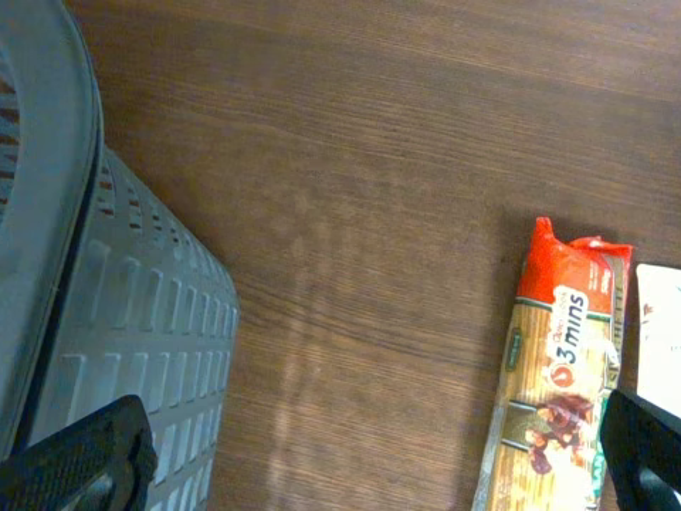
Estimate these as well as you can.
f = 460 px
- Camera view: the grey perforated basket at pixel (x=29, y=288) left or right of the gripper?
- Left
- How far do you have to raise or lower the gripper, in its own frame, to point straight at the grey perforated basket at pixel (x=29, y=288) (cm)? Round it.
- Up 3 centimetres
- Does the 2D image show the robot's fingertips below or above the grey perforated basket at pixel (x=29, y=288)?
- Below
